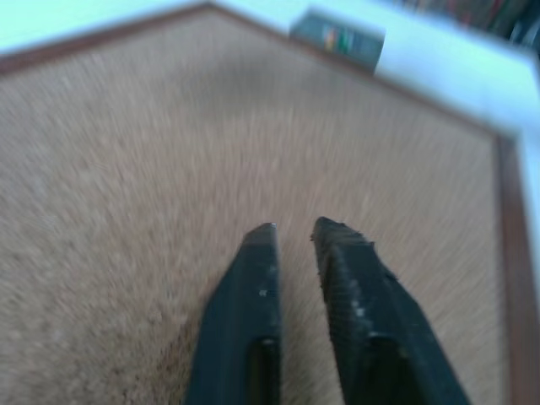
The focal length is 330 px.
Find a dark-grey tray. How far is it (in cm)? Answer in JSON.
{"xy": [337, 38], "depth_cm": 35.3}
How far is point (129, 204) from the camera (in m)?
0.134
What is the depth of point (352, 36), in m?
0.363
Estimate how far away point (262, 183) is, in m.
0.161
